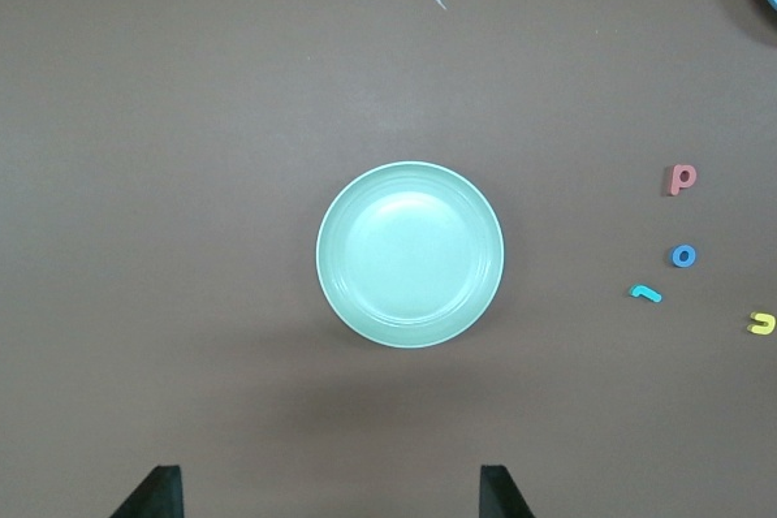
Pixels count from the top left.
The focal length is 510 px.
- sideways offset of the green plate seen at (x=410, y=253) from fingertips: 0.060 m right
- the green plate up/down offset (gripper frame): 0.063 m up
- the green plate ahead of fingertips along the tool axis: 0.393 m
